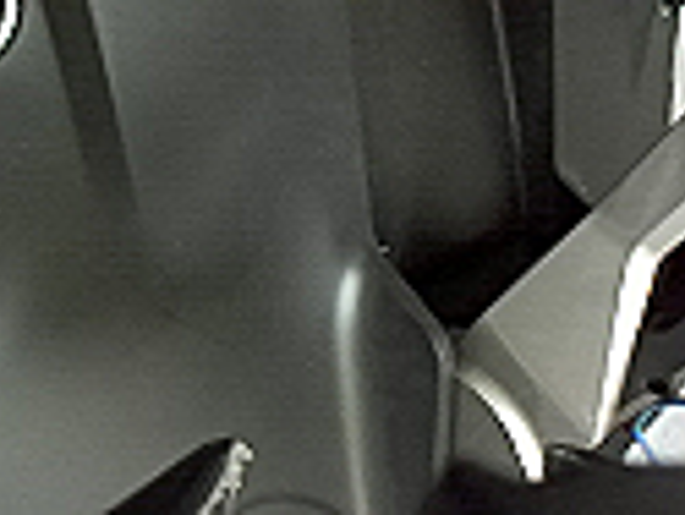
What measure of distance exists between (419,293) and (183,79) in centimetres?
20.0

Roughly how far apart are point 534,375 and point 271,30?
0.658 ft

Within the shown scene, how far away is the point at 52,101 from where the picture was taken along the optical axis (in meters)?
0.162

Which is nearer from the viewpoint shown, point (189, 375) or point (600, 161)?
point (189, 375)

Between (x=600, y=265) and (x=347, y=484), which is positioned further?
(x=347, y=484)

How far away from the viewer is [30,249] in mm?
165

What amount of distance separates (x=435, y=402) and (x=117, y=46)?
0.716 ft

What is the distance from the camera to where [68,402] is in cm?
17.9

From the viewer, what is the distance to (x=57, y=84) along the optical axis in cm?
16.2

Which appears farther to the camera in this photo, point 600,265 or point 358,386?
point 358,386

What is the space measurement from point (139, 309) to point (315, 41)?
15.0cm

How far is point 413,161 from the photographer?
331 mm

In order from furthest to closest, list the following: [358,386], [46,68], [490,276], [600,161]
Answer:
[600,161] > [490,276] > [358,386] > [46,68]

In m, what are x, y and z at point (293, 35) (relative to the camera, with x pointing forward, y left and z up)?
(0.230, 0.023, 0.103)

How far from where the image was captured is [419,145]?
1.097 ft

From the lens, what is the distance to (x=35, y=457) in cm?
17.2

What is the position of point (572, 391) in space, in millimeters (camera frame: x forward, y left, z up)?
(229, -102, -60)

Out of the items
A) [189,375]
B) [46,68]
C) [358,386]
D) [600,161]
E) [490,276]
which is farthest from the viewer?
[600,161]

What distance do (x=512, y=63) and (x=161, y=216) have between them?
0.302 m

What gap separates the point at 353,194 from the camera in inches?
10.30

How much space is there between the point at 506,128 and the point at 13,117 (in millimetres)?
336

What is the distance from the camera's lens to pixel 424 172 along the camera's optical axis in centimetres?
33.7

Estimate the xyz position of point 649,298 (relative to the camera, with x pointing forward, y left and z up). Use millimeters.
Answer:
(210, -123, -17)
